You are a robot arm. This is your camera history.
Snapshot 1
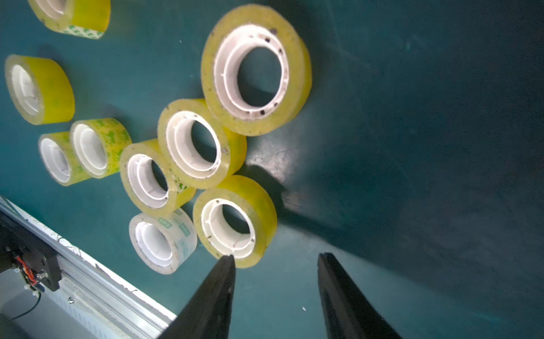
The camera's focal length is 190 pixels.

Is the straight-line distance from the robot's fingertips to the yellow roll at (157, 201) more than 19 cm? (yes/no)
no
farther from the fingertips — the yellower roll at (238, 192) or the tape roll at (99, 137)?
tape roll
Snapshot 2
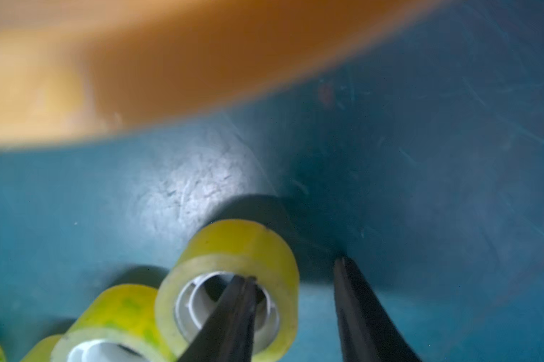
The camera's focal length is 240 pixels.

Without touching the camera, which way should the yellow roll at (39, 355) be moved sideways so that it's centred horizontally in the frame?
right
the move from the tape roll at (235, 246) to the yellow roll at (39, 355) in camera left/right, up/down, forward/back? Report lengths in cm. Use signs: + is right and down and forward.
[-9.0, 5.4, 2.8]
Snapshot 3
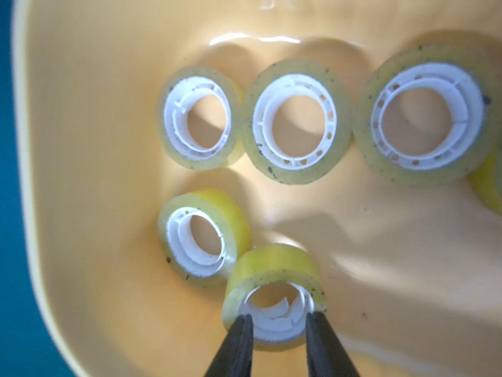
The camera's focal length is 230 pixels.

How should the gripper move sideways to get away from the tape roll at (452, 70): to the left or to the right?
left
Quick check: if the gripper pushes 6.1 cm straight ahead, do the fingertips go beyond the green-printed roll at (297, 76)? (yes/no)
yes
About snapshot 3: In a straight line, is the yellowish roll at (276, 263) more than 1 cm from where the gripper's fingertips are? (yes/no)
yes
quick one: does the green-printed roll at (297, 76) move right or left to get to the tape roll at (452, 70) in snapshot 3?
right
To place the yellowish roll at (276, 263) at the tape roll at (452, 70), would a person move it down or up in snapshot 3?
up
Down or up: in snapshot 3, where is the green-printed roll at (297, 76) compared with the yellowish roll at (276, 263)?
up
